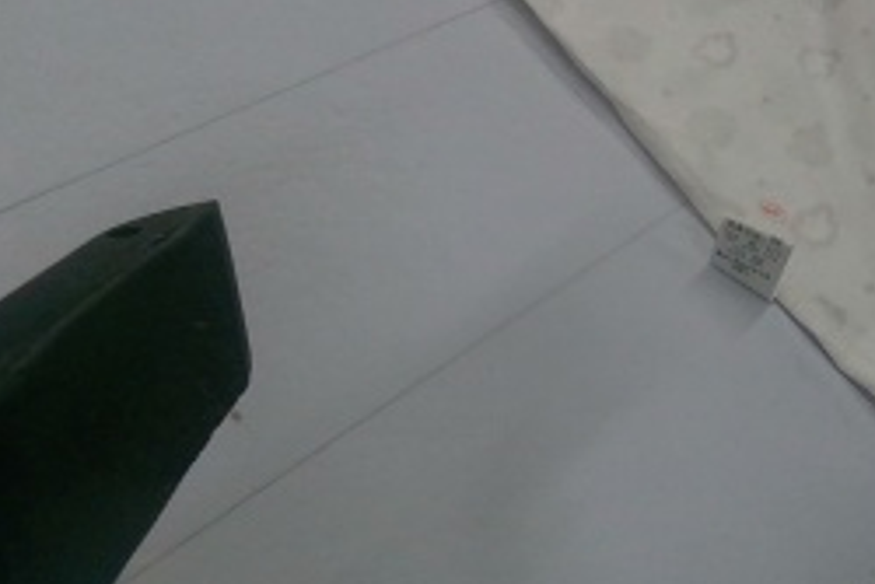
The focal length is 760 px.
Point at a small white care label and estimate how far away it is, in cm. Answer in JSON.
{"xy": [750, 257], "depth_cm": 20.2}
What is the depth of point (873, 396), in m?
0.20
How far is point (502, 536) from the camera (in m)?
0.17
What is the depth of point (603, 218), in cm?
21.4
